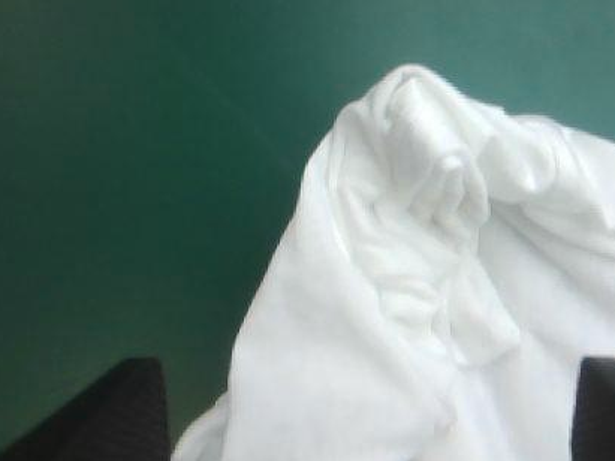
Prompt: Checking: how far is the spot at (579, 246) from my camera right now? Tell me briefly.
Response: That's 245mm.

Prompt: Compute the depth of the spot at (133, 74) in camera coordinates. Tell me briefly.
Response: I'd say 274mm.

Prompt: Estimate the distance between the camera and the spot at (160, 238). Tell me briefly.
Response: Close to 272mm.

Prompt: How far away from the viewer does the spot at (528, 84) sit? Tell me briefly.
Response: The camera is 250mm from the spot at (528, 84).

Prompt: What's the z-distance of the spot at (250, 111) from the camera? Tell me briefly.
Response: Estimated at 266mm.

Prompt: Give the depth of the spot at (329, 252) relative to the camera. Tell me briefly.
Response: It's roughly 232mm from the lens.

